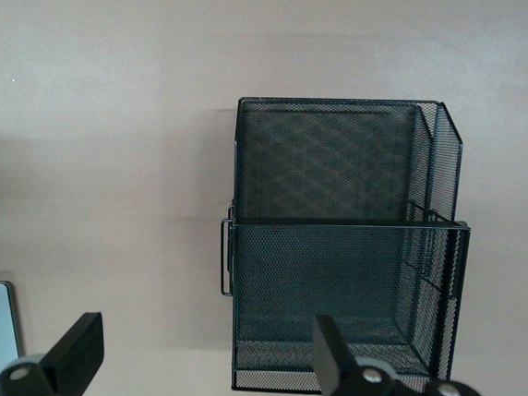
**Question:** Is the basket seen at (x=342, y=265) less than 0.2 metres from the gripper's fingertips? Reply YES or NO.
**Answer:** NO.

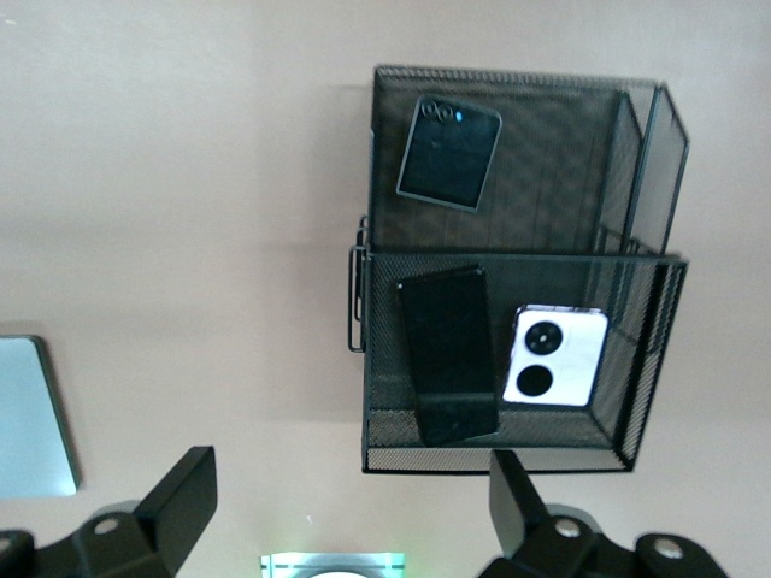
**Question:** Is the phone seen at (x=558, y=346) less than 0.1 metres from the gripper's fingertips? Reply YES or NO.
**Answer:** NO.

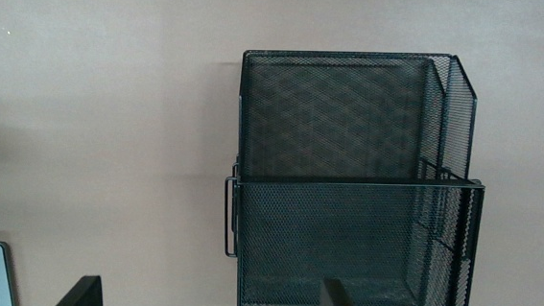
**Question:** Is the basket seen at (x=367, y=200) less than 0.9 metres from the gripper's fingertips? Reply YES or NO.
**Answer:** YES.

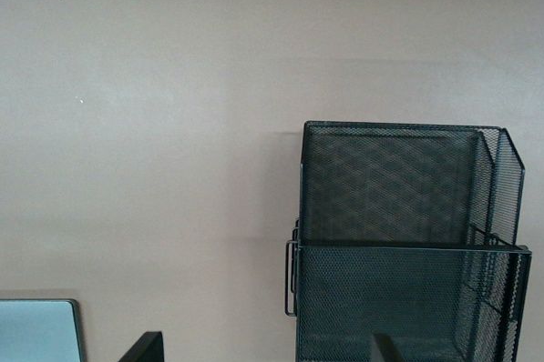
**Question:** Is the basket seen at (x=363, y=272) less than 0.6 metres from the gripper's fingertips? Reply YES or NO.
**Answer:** YES.

